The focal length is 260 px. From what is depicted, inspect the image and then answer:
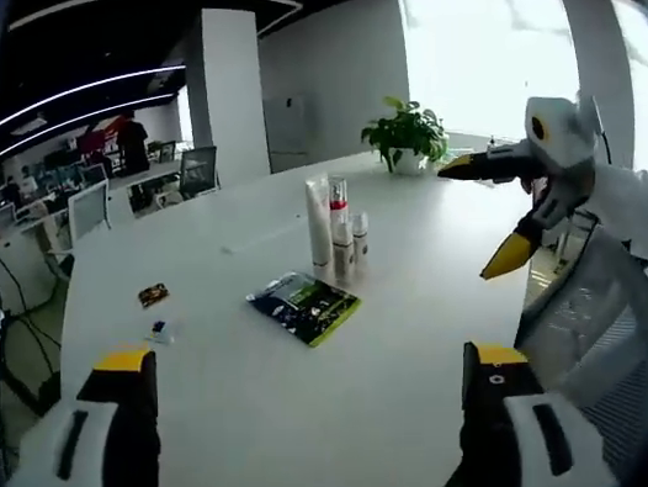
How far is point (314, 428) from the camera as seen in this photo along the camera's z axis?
0.745 feet

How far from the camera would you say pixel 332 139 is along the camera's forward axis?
3105 millimetres

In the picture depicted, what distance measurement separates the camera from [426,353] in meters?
0.304

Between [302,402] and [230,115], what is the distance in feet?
9.850

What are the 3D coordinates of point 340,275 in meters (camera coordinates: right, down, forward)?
(0.028, 0.054, 0.441)

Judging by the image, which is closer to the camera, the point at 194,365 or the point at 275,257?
the point at 194,365

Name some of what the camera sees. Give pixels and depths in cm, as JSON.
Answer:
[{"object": "green packet", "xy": [306, 306], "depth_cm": 40.4}, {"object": "skincare bottles", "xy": [339, 229], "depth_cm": 40.9}, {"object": "white table", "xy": [219, 427], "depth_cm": 22.1}]

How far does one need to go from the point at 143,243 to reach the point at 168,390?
22.30 inches

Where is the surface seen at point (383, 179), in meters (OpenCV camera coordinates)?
(0.257, -0.270, 1.070)

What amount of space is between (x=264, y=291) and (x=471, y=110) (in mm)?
2523

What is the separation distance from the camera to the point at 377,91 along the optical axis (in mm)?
2443

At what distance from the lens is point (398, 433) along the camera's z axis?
21.2cm

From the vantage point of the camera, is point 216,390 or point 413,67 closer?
point 216,390

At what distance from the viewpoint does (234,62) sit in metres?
2.325

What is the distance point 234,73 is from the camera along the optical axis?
7.828ft

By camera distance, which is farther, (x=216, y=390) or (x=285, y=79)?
(x=285, y=79)

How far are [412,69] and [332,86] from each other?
3.449ft

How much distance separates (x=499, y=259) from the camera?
0.176 metres
